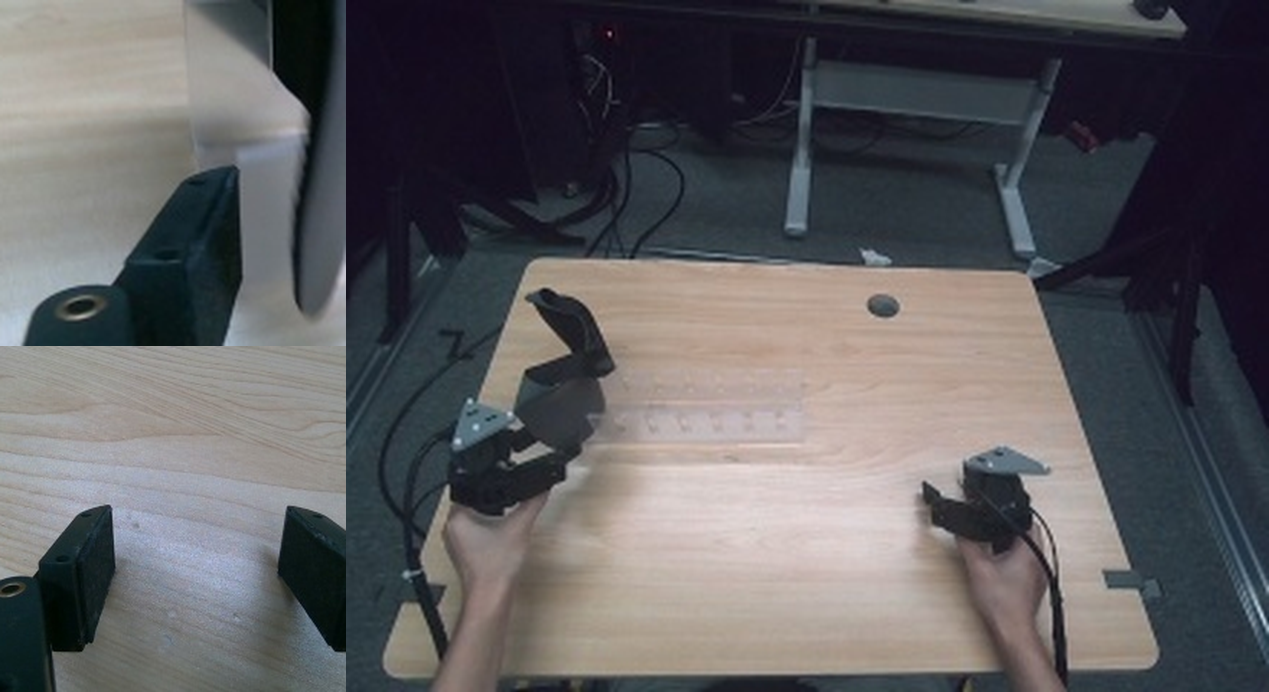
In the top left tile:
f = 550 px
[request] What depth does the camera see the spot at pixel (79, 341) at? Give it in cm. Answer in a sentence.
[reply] The distance from the camera to the spot at pixel (79, 341) is 6.7 cm.
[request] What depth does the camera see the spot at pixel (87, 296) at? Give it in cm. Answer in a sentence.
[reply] The distance from the camera to the spot at pixel (87, 296) is 7.6 cm.
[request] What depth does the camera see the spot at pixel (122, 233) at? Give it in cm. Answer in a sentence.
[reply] The distance from the camera to the spot at pixel (122, 233) is 23.3 cm.
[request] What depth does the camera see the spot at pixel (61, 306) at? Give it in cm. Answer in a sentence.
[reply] The distance from the camera to the spot at pixel (61, 306) is 7.4 cm.
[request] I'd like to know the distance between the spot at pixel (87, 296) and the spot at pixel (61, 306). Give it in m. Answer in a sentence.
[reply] The spot at pixel (61, 306) lies at a distance from the spot at pixel (87, 296) of about 0.003 m.
